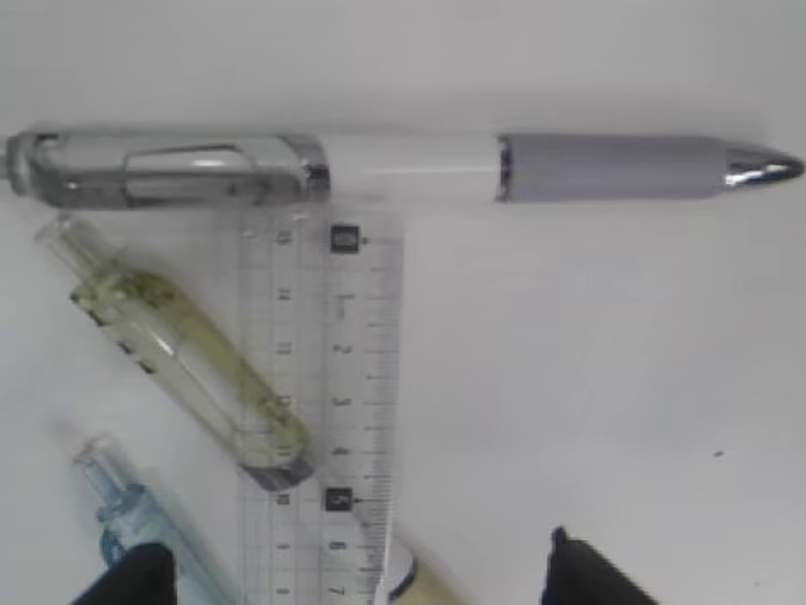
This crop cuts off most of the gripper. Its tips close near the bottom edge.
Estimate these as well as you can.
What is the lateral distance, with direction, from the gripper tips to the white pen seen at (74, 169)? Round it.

5 centimeters to the left

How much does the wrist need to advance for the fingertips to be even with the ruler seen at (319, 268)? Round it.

5 centimeters

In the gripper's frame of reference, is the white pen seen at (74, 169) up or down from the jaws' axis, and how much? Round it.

6 centimeters up

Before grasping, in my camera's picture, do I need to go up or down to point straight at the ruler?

up

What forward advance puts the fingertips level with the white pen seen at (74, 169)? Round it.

4 centimeters

